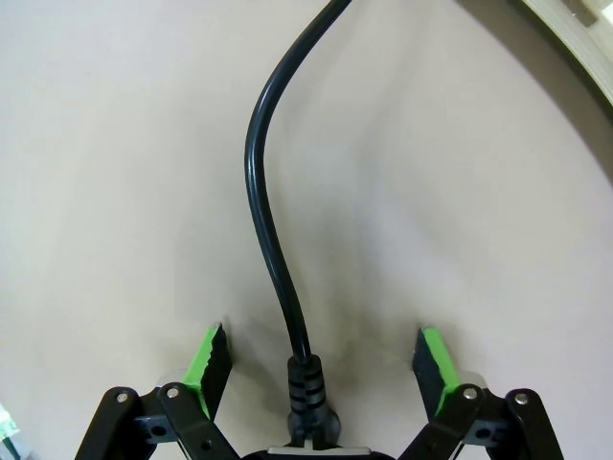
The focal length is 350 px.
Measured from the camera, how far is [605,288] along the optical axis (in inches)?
5.38

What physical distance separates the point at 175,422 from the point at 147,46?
172 millimetres

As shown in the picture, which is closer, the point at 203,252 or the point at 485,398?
the point at 485,398

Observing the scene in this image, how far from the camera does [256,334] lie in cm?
14.8

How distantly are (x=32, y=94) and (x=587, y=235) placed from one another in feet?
1.084

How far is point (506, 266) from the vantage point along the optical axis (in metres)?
0.141

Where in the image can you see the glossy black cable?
[257, 163]

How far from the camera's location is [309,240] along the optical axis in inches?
5.74

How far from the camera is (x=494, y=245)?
0.462 feet

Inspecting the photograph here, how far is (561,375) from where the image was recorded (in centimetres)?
13.9

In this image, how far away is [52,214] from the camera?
0.505 ft

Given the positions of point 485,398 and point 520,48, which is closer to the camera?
point 485,398

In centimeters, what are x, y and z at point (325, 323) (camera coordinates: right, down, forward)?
(0.8, 3.7, 14.6)

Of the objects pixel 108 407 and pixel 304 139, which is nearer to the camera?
pixel 108 407

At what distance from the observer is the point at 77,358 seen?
0.154 m

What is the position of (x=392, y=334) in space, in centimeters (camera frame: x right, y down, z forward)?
(3.7, 4.2, 14.4)

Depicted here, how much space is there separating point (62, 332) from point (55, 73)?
0.153 metres

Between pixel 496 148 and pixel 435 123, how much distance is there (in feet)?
0.104
